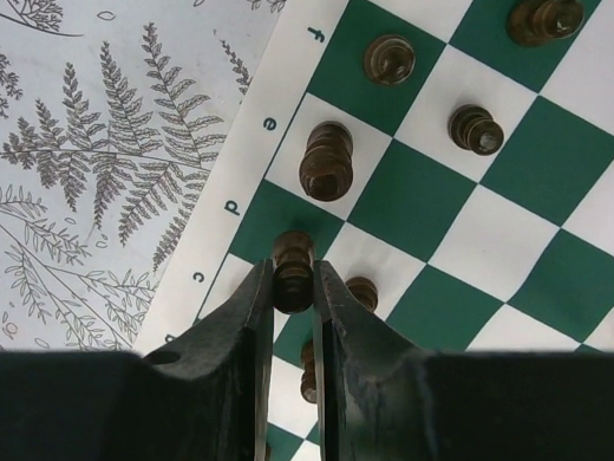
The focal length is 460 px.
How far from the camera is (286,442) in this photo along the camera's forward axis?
234 mm

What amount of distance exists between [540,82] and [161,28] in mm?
138

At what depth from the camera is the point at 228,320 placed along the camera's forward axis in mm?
95

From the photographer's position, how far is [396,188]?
0.18 m

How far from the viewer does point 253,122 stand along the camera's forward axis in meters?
0.18

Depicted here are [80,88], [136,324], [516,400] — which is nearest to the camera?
[516,400]

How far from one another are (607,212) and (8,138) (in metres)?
0.24

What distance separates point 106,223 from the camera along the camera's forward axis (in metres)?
0.20

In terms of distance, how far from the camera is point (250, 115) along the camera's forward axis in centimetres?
17.5

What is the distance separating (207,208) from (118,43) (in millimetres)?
72

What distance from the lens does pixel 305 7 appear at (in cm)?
15.9

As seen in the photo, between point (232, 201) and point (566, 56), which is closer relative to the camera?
point (566, 56)

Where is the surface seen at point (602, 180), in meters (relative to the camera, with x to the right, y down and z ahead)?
(0.109, -0.019, 0.171)

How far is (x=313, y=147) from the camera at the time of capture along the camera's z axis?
0.477 feet

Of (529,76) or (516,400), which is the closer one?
(516,400)

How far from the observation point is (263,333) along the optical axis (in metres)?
0.10

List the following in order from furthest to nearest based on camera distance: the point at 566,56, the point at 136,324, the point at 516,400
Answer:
the point at 136,324 → the point at 566,56 → the point at 516,400

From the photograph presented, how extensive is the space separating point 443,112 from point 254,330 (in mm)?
116

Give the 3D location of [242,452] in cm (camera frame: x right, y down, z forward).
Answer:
(-0.9, 3.2, 6.8)

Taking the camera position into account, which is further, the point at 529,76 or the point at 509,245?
the point at 509,245

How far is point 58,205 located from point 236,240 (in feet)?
0.26

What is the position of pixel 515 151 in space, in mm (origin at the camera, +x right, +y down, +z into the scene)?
(77, -29, 171)

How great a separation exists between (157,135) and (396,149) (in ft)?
0.31
